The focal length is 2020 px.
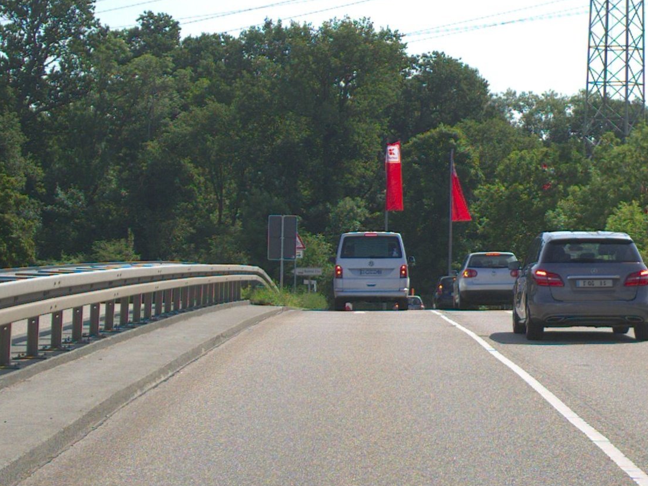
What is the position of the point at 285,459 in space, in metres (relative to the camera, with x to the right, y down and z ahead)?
(-0.24, 1.34, 12.53)

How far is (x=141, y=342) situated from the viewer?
72.3 ft

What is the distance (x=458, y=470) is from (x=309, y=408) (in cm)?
417

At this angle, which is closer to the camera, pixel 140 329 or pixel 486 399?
pixel 486 399

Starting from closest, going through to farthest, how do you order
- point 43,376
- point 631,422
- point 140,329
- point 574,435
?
point 574,435
point 631,422
point 43,376
point 140,329

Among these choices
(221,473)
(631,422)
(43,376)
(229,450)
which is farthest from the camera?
(43,376)

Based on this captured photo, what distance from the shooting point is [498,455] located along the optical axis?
1281 centimetres

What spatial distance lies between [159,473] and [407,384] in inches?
285

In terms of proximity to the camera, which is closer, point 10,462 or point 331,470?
point 10,462

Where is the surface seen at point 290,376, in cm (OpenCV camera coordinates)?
(-32, 129, 1950)

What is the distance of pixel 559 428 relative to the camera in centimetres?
1455

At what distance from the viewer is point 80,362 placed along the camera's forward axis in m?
18.4

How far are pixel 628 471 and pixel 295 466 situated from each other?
6.58 feet

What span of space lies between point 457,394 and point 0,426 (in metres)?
5.78

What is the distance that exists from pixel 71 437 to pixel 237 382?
6.11 meters

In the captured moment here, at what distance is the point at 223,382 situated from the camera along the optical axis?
1869 cm

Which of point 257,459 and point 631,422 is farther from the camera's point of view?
point 631,422

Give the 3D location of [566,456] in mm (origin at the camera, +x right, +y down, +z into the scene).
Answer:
(1528, 1342, 12692)

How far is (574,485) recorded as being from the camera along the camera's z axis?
11.3 m

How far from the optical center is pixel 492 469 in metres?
12.1

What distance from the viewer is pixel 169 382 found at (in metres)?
18.0

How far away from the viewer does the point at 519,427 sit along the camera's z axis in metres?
14.7

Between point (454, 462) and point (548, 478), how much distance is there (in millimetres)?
914
